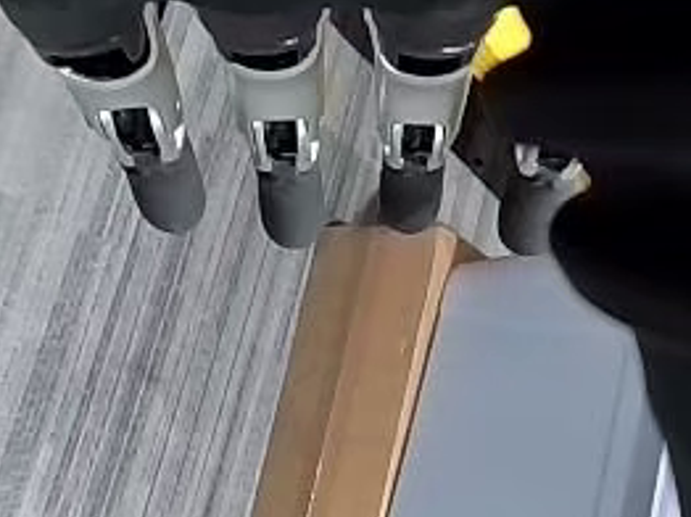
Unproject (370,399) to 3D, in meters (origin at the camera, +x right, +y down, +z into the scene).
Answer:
(0.020, 0.109, 0.632)

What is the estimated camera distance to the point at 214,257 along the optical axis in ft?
2.094

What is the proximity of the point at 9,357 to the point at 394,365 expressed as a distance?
0.276 meters

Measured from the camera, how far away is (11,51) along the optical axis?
21.24 inches

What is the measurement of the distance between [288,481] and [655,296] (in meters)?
0.609

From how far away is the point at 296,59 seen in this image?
150 mm

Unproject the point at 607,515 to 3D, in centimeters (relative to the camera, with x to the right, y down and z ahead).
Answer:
(15.8, 15.4, 48.3)

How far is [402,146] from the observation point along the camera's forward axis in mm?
175

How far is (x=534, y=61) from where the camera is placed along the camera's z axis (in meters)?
0.073

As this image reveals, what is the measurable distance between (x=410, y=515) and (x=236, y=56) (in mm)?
489

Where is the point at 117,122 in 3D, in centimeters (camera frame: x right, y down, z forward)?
(-4.0, -2.3, 15.0)

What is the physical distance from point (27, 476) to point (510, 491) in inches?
12.64

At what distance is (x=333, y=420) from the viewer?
644mm

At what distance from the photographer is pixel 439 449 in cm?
58.9

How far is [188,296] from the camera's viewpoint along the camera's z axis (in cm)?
61.9

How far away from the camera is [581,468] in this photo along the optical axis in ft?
1.680
